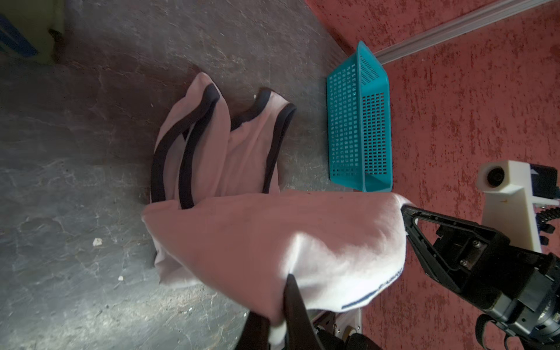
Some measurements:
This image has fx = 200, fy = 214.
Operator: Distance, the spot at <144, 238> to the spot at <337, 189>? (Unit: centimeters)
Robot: Somewhere around 48.2 cm.
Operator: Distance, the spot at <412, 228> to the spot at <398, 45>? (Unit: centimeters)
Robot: Somewhere around 67.6 cm.
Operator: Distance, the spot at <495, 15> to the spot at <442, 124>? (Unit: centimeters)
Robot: Somewhere around 26.9 cm.
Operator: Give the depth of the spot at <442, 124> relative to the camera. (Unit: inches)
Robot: 22.6 in or so.
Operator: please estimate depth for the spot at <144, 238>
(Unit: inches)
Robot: The camera is 8.8 in from the spot at <144, 238>.
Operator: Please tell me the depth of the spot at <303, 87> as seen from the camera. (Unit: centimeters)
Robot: It's about 46.6 cm away.
